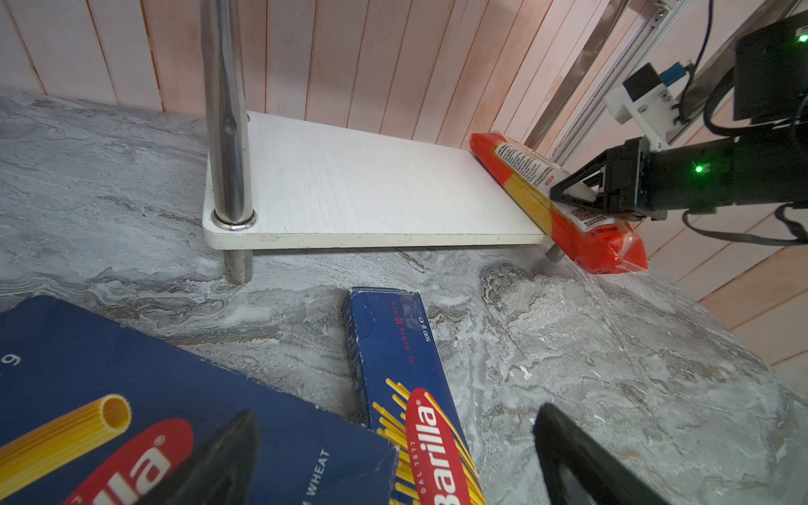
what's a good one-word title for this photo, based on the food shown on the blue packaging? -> pasta
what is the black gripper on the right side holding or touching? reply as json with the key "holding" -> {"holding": "red and yellow plastic package"}
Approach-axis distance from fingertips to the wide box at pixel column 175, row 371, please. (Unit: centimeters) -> It's 4.0 centimeters.
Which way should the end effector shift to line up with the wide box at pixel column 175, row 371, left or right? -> Going by the photo, left.
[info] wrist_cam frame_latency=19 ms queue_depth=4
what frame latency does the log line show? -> the frame latency is 19 ms.
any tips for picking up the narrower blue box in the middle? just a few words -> grip its long sides gently
